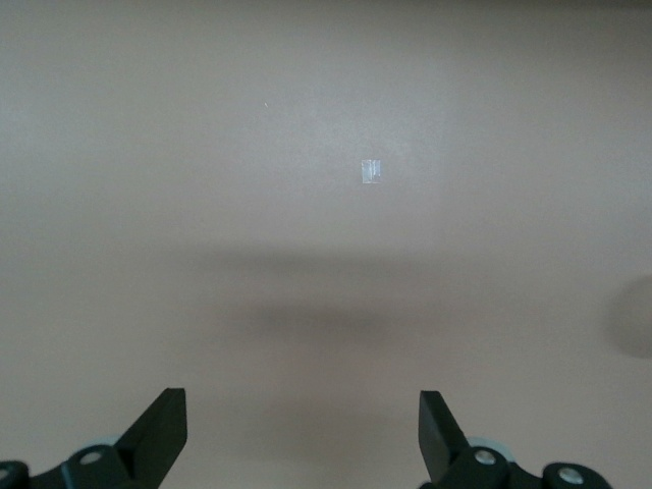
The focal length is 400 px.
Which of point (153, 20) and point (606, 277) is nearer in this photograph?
point (153, 20)

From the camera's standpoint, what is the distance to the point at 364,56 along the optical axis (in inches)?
19.38

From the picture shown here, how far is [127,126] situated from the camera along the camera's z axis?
514mm

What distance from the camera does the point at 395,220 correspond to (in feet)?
1.73

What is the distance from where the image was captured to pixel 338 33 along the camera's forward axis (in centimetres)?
48.8

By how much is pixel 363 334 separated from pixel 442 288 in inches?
4.99

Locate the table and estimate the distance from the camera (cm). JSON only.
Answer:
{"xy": [303, 409], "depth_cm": 57.4}

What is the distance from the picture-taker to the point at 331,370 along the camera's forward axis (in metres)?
0.56

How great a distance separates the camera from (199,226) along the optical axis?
21.02 inches

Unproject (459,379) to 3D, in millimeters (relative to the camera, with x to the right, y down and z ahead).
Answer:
(186, 186, 561)

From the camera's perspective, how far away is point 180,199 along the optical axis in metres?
0.53

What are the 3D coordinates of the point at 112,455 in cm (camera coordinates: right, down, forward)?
(-5.8, 5.6, 10.5)

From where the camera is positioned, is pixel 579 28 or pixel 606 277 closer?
pixel 579 28

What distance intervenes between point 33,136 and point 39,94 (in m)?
0.06

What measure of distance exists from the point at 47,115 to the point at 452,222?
552mm

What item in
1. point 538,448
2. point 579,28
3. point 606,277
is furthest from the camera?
point 538,448

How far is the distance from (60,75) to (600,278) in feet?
2.50

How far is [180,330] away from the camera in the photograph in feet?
1.83
